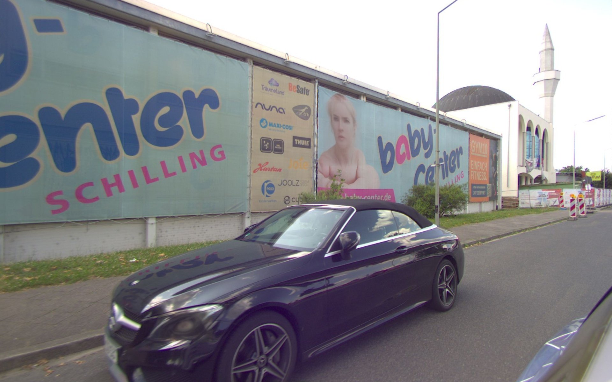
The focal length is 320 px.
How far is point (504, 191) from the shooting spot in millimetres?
37662

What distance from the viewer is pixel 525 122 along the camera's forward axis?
39.6 meters

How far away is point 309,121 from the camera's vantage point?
50.0 ft

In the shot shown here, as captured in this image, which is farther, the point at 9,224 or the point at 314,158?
the point at 314,158

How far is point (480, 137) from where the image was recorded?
29484mm

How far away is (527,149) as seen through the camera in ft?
131

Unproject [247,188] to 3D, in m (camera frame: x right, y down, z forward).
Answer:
(-2.23, 0.05, 12.99)

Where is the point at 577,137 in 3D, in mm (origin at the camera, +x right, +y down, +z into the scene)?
(28297, -4922, 32510)

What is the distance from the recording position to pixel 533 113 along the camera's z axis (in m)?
41.1

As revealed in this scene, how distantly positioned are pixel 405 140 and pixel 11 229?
19539 millimetres

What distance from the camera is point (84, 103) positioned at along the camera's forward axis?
9.31 metres

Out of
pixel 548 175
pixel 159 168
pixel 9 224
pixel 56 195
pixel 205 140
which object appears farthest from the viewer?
pixel 548 175

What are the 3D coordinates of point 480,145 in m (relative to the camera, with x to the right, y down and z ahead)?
(16.64, -3.80, 29.46)

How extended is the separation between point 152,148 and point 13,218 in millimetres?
4005

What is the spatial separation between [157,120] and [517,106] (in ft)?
132

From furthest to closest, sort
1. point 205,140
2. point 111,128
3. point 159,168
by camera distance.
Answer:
1. point 205,140
2. point 159,168
3. point 111,128

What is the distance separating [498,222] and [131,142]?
15.9 meters

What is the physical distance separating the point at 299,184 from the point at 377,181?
6.10 metres

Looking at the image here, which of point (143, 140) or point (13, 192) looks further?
point (143, 140)

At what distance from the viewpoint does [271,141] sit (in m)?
13.8

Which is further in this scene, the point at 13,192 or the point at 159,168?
the point at 159,168

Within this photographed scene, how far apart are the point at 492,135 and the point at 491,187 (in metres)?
5.10

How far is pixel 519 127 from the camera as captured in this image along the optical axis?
36.6 m
